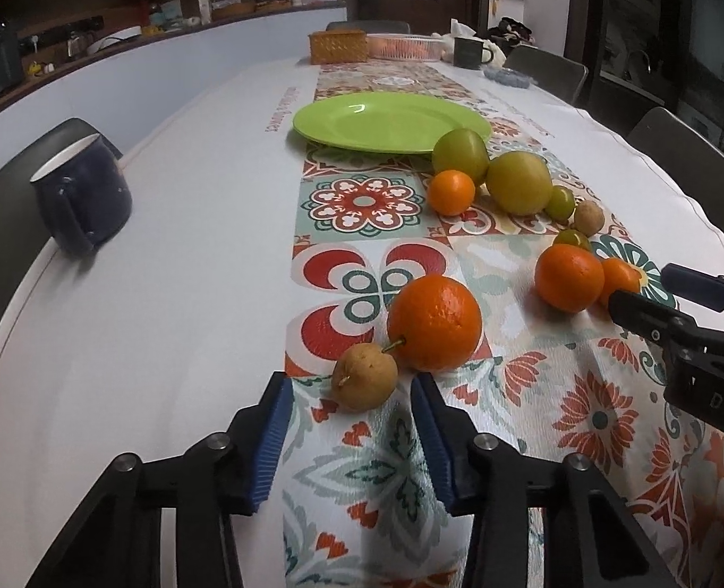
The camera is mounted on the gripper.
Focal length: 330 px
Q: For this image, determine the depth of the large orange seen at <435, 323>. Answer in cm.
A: Approx. 12.6 cm.
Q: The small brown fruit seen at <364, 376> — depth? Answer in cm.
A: Approx. 12.1 cm.
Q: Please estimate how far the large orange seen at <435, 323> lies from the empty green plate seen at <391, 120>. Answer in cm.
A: Approx. 32.0 cm.
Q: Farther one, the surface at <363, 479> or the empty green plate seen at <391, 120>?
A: The empty green plate seen at <391, 120>.
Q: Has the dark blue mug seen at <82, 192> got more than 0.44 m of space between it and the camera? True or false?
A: False.
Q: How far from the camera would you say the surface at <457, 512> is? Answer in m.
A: Approx. 0.064 m.
